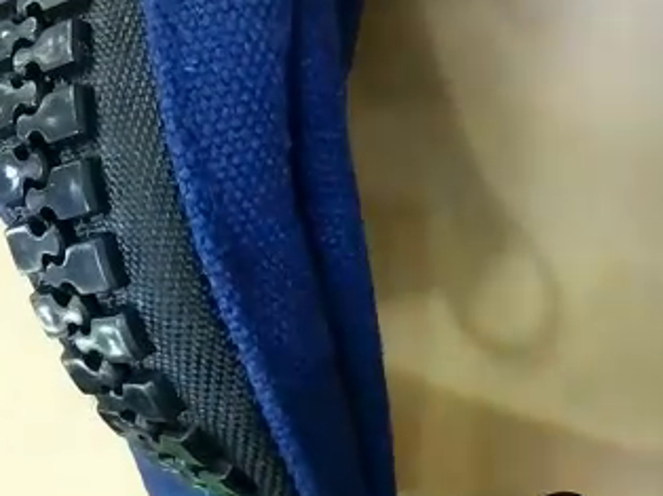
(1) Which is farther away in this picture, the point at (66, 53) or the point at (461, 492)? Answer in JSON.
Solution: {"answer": "point at (461, 492)"}
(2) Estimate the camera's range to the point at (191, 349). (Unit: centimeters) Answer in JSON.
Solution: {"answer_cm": 8.0}
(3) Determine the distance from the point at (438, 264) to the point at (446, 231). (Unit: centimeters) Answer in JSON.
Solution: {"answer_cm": 1.2}
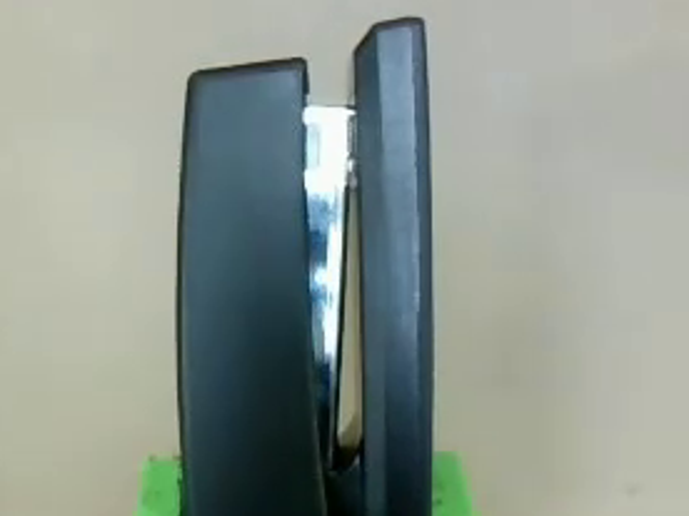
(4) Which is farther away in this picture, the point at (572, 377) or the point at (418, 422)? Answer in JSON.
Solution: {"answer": "point at (572, 377)"}
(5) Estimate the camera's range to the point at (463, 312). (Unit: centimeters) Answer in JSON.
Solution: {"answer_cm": 25.9}
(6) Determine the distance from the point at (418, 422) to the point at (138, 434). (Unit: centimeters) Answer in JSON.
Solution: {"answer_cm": 15.8}
